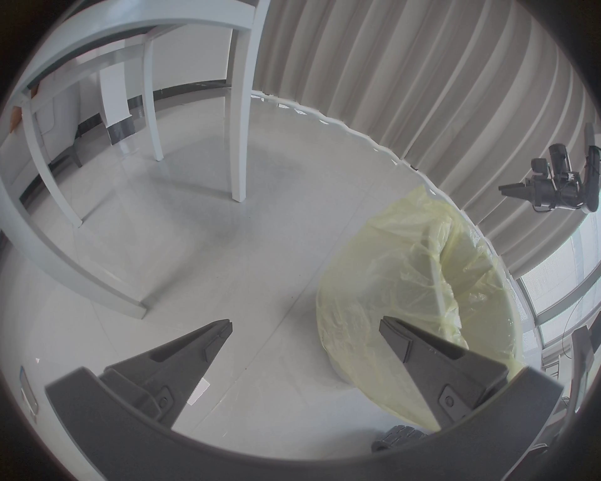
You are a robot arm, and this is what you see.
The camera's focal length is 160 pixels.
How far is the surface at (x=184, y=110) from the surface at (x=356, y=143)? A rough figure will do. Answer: approx 1.13 meters
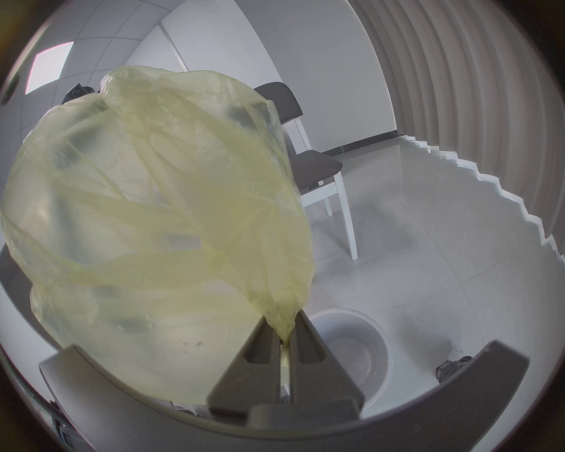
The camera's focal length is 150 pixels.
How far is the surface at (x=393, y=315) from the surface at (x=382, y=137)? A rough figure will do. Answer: approx 1.97 meters
